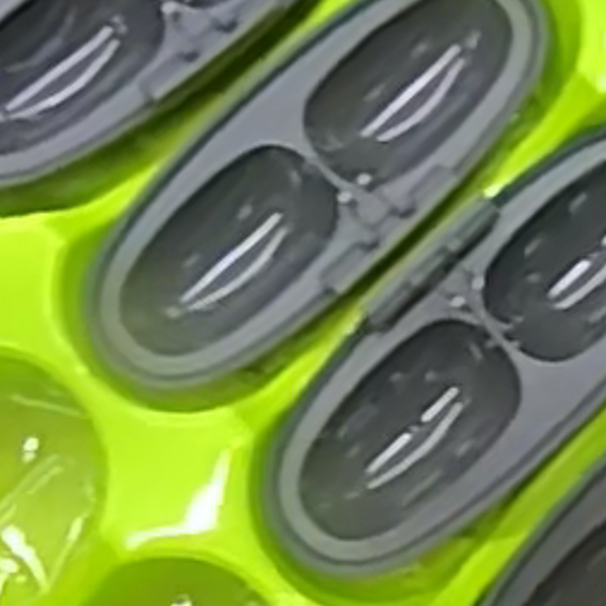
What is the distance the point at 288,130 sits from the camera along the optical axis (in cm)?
18.4

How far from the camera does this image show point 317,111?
0.185 metres

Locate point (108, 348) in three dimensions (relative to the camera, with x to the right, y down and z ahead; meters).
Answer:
(-0.023, 0.005, 0.180)

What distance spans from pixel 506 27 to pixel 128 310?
2.31 inches

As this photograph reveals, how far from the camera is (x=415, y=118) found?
186mm

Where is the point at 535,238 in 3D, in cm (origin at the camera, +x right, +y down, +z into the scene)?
(2.9, -0.8, 18.2)

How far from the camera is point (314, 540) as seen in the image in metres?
0.177

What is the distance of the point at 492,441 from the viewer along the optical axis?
0.586 ft

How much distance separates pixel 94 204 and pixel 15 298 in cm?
1.5

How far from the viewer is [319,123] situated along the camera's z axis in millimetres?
185

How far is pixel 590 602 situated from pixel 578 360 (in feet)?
0.094

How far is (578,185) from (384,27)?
31mm

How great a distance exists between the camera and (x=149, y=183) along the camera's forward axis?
0.182 metres

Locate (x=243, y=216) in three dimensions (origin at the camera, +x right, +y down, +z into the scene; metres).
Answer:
(-0.007, -0.011, 0.185)

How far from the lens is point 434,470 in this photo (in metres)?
0.180

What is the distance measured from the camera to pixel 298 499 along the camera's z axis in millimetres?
178

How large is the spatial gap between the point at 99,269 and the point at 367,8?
4.6 cm
